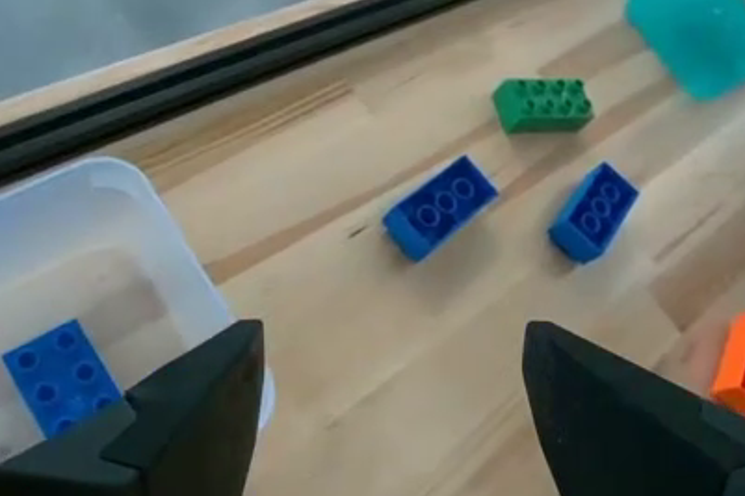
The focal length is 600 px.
Q1. If the blue block near [430, 214] is handed over to where the blue brick near [582, 231] sits, which way does it travel in the image, right or left?
A1. right

Q2. Which direction, right or left, in the image should the blue brick near [582, 231] be carried to place it onto the blue block near [430, 214]?
A2. left

Q3. With the least rotation, the arm should get the green block near [541, 104] off the edge of the image. Should the camera yaw right or left?
A3. left

